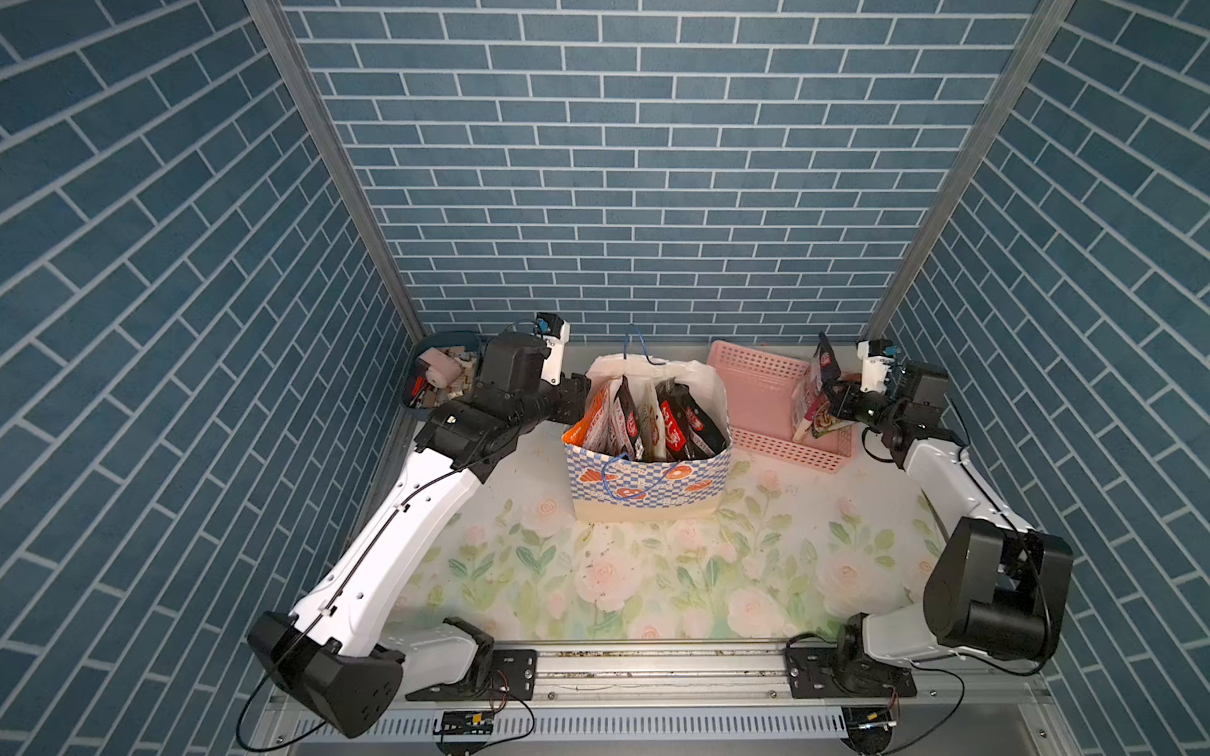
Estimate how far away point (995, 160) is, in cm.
85.0
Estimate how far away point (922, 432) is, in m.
0.641
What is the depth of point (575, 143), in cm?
87.6
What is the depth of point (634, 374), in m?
0.874
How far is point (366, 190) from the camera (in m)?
0.941
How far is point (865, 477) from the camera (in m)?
0.993
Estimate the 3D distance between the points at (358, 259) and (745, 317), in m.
0.910
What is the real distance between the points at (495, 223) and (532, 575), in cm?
72.4
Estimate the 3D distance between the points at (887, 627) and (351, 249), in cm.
114.1
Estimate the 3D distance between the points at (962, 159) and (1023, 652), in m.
0.856
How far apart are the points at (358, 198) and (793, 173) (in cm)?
87.1
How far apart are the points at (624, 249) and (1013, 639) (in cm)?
90.2
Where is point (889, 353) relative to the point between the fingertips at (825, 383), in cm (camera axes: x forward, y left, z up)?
-11.2, -6.0, 5.1
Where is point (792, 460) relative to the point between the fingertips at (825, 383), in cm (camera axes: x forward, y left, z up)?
10.5, 2.6, -16.3
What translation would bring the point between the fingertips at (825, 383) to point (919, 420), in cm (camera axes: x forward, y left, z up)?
-21.5, -4.5, -5.4
